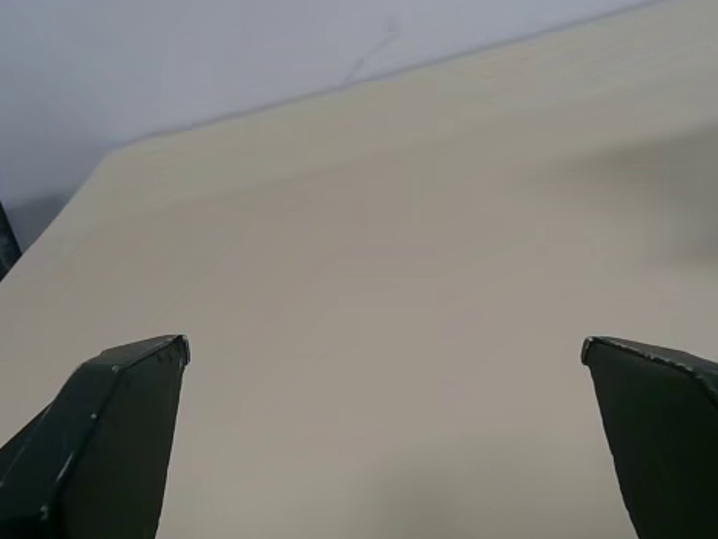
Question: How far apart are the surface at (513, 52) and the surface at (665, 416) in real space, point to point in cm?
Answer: about 56.3 centimetres

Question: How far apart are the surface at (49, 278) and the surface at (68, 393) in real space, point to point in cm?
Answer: about 39.4 centimetres

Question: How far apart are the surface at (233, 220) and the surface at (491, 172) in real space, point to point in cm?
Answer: about 17.4 centimetres

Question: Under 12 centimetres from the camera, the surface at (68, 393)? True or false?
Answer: true

